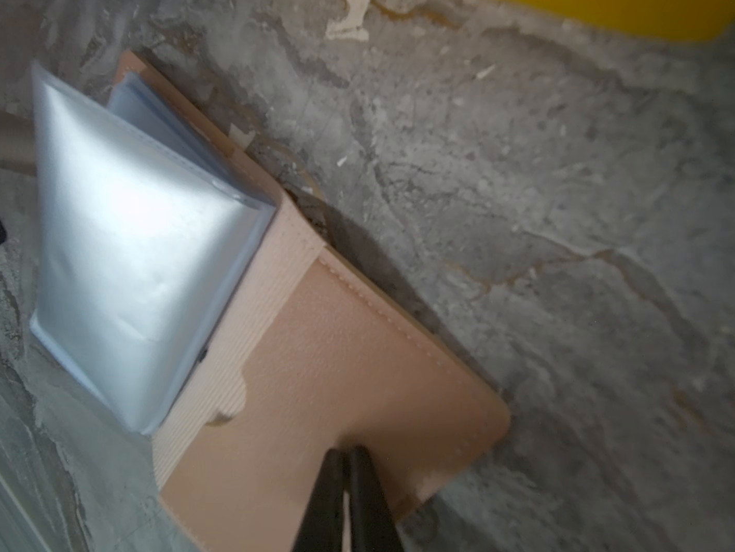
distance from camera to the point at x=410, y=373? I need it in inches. 3.4 inches
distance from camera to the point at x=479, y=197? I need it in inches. 3.2 inches
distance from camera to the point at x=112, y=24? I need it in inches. 4.8 inches
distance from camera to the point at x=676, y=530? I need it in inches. 2.9 inches
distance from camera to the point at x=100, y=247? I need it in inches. 3.8 inches
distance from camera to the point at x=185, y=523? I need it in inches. 4.7 inches
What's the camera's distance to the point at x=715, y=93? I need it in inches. 2.5 inches
